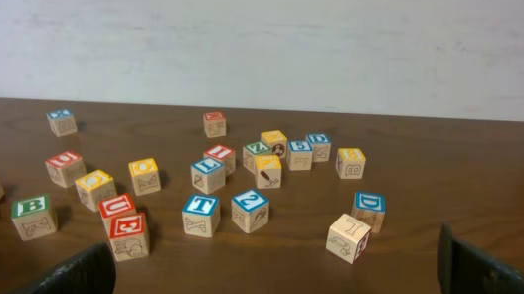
<question>Pick the item nearer the photo's right edge: the green-edged block near <35, 205> or the yellow cube near <143, 168>?
(a) the yellow cube
(b) the green-edged block</question>
<answer>(a)</answer>
<question>Trimming the image upward from its lower edge, which of the pale block near <349, 231> or the yellow cube near <143, 168> is the last to be trimmed off?
(a) the yellow cube
(b) the pale block</question>
<answer>(a)</answer>
<question>Would a gripper starting at the right edge of the image have more or less risk of hitting the pale block near <349, 231> than one at the left edge?
(a) more
(b) less</question>
<answer>(a)</answer>
<question>To grab the pale block near <349, 231> from the side while staying clear of the green-edged block near <35, 205>, approach from its left or right side, camera's view?
(a) right
(b) left</question>
<answer>(a)</answer>
<question>Which thirds line could the yellow cube near <143, 168> reach without crossing the centre of the frame: left or right?
(a) left
(b) right</question>
<answer>(a)</answer>
